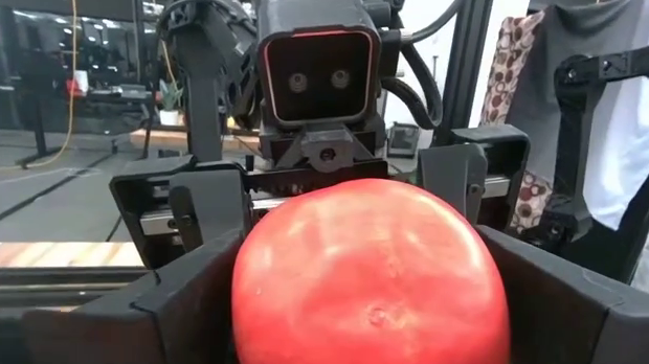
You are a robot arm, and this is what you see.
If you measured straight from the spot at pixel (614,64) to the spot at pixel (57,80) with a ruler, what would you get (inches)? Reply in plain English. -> As the crow flies, the spot at pixel (614,64) to the spot at pixel (57,80) is 177.2 inches.
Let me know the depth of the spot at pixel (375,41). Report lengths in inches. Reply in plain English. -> Seen from the camera, the spot at pixel (375,41) lies at a depth of 5.5 inches.
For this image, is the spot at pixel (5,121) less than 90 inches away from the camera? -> nope
